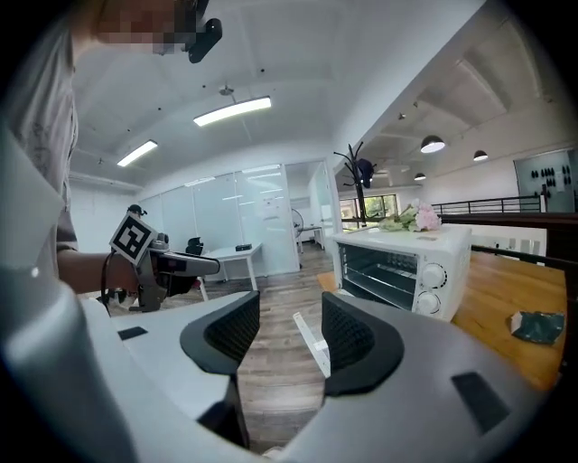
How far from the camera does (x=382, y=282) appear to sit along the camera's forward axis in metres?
0.42

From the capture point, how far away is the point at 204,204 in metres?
2.84

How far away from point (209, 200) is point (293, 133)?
2488 millimetres

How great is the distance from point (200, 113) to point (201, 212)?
2177 millimetres

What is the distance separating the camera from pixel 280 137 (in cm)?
280.8

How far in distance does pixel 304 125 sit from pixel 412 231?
348.0cm

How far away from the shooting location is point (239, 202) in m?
2.86

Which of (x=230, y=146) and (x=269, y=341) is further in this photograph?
(x=230, y=146)

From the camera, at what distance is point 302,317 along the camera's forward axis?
452mm

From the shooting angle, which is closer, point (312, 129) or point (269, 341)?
point (269, 341)

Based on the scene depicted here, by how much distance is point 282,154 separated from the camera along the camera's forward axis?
2835 millimetres

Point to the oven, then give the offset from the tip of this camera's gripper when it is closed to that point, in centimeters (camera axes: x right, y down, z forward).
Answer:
(403,266), offset (48.6, 11.3, 35.6)

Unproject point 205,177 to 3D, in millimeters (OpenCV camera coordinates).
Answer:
(-1981, -1163, 2821)

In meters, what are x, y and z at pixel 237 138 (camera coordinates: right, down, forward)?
(-1.236, -2.086, 2.782)

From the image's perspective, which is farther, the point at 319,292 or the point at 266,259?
the point at 266,259

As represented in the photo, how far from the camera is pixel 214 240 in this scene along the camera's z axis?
9.358ft

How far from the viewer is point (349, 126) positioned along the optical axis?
187.6cm

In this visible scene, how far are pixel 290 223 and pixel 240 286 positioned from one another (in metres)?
1.63
